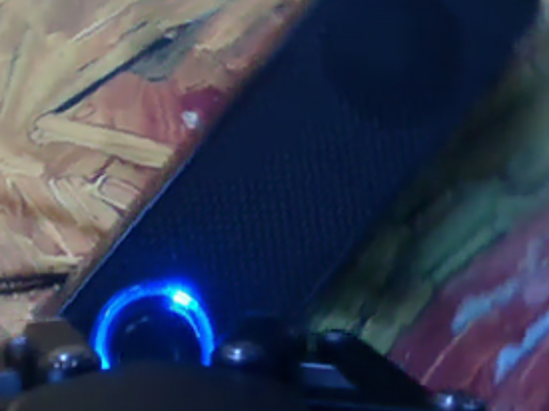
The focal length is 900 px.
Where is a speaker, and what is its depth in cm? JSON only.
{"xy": [226, 252], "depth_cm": 27.2}
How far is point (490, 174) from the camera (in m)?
0.330
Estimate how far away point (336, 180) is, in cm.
27.3
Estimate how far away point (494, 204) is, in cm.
33.0
